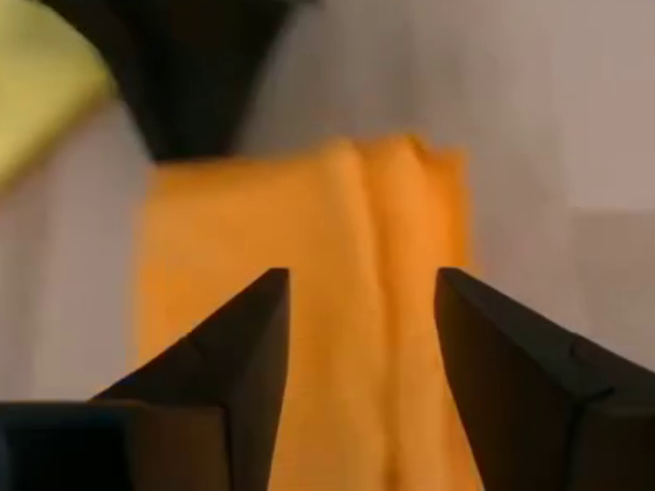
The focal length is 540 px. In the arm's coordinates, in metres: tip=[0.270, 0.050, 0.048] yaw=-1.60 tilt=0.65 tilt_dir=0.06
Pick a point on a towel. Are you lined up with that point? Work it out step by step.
Towel: pixel (310, 276)
Going straight down, the gripper lands at: (368, 312)
Gap right in the image ≈ -0.017 m
Gap up in the image ≈ 0.010 m
Image right, in the arm's axes = (cos(yaw), sin(yaw)) = (cos(-1.60), sin(-1.60)) = (-0.029, -1.000)
Image up, in the arm's axes = (-sin(yaw), cos(yaw)) = (1.000, -0.029)
Move = gap right · image right + gap up · image up = -0.017 · (-0.029, -1.000) + 0.010 · (1.000, -0.029) = (0.010, 0.017) m
Goal = tip + move = (0.270, 0.050) + (0.010, 0.017) = (0.280, 0.067) m
Distance to move = √(0.010² + 0.017²) = 0.01972 m
Lined up (within 0.02 m)? 0.01972 < 0.02, so yes
